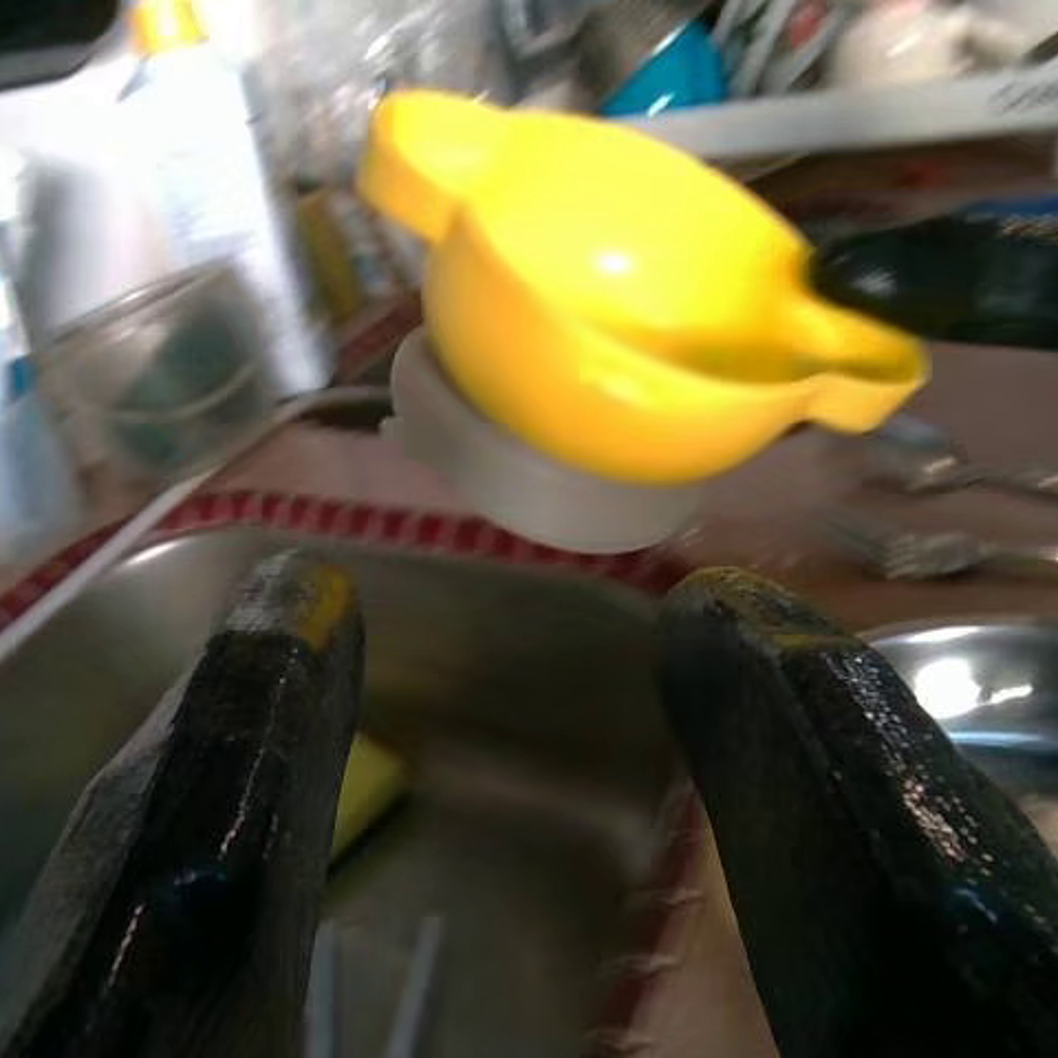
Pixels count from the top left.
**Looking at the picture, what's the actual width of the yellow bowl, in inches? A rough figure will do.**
6

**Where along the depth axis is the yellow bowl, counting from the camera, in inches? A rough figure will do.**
11

